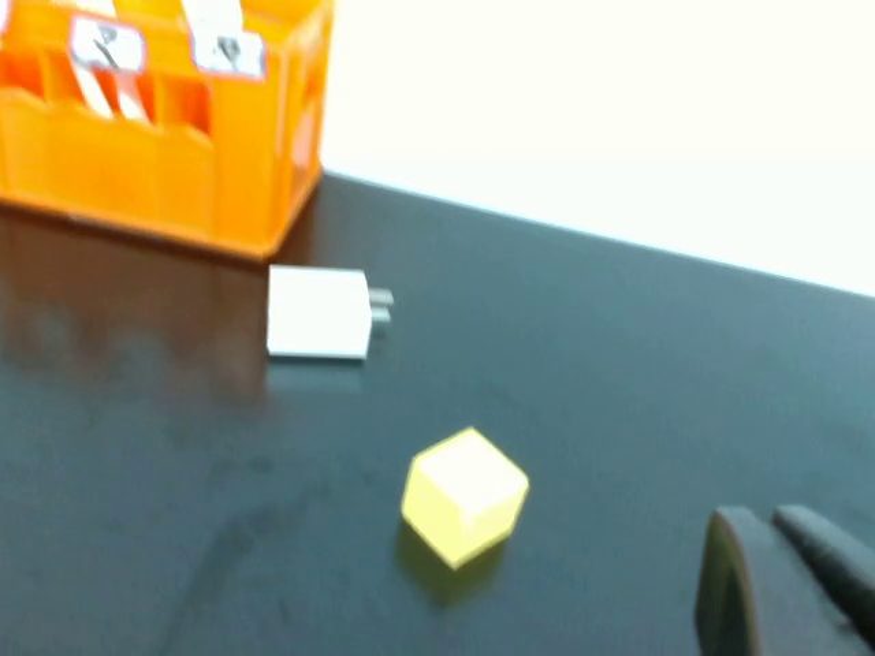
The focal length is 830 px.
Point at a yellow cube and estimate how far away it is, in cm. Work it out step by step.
Position in the image: (465, 494)
Opposite edges: (419, 536), (505, 455)
Span in pixels = sqrt((505 - 419)^2 + (536 - 455)^2) = 118 px
Physical span ≈ 5.1 cm
Distance from the camera = focal length * physical span / span in pixels = 830 * 5.1 / 118 = 35.9 cm
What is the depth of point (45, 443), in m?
0.365
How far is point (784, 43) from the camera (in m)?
0.575
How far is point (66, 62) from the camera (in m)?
0.442
